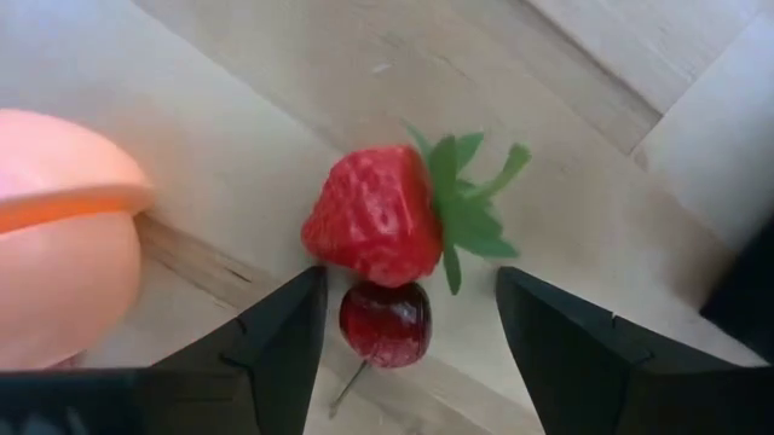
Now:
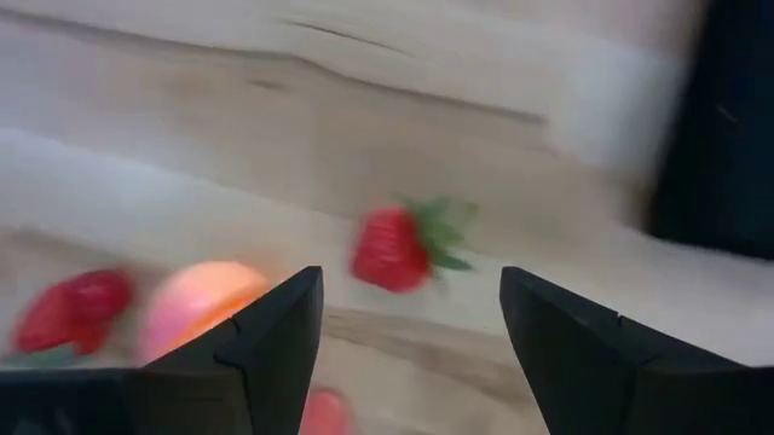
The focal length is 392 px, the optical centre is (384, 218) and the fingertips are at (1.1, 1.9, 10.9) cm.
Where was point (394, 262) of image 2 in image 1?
[390, 233]
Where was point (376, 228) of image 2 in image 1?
[370, 172]
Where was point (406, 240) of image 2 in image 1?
[414, 197]
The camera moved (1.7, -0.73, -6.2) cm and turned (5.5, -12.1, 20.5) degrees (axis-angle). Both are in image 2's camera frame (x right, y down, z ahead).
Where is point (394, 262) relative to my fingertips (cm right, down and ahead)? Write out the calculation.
Match in image 1: (390, 233)
Lens distortion: small
With the camera's turn undone = (390, 233) rotated by (-5.5, 12.1, -20.5) degrees = (485, 253)
Disparity in x = 485 - 394 = 91 px
Pixels from centre = 485 - 384 = 101 px
Depth = (focal length * move right - pixels from centre * move ahead) / disparity = (392 * 1.7 - 101 * (-6.2)) / 91 = (666.4 - (-626.2)) / 91 = 1292.6 / 91 = 14.2 cm
Right of the camera = (x - centre x) * depth / focal length = (394 - 384) * 14.2 / 392 = 0.4 cm
Down from the camera = (y - centre y) * depth / focal length = (262 - 218) * 14.2 / 392 = 1.6 cm
From the fingertips = (right, down, depth) - fingertips = (0.4, 1.6, 14.2) - (1.1, 1.9, 10.9) = (-0.7, -0.3, 3.3) cm
Between the fingers? no
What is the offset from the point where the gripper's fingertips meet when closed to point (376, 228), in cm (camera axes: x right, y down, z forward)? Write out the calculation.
Match in image 1: (370, 172)
Lens distortion: small
With the camera's turn undone = (370, 172) rotated by (-5.5, 12.1, -20.5) degrees = (443, 202)
Disparity in x = 443 - 376 = 67 px
Pixels from centre = 443 - 384 = 59 px
Depth = (focal length * move right - pixels from centre * move ahead) / disparity = (392 * 1.7 - 59 * (-6.2)) / 67 = (666.4 - (-365.8)) / 67 = 1032.2 / 67 = 15.4 cm
Right of the camera = (x - centre x) * depth / focal length = (376 - 384) * 15.4 / 392 = -0.3 cm
Down from the camera = (y - centre y) * depth / focal length = (228 - 218) * 15.4 / 392 = 0.4 cm
From the fingertips = (right, down, depth) - fingertips = (-0.3, 0.4, 15.4) - (1.1, 1.9, 10.9) = (-1.4, -1.5, 4.5) cm
Between the fingers? no
